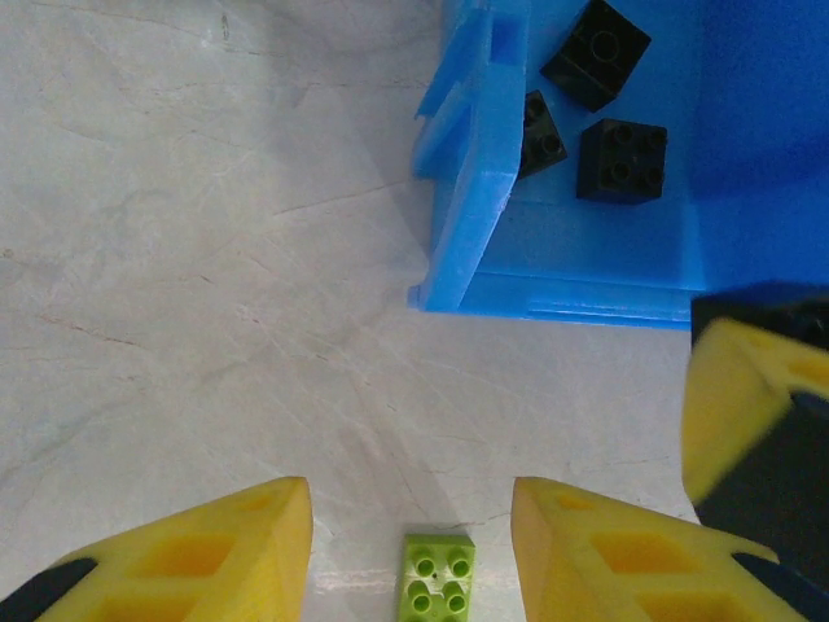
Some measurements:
Tallying items from right to left across the image, does the small black cube-like plastic brick at x=600, y=55 get tallied before the green lego at x=438, y=563?
Yes.
Suppose each object is pasted where the other one was. Is the green lego at x=438, y=563 now to the left or right of the small black cube-like plastic brick at x=600, y=55?
Right.
Which has less clearance from the photo's bottom edge, the green lego at x=438, y=563 or the small black cube-like plastic brick at x=600, y=55?
The green lego.
If you were moving the blue tray at x=732, y=74 instead, would you move it left or right, as the camera sees it, to put it dead centre?
Left.
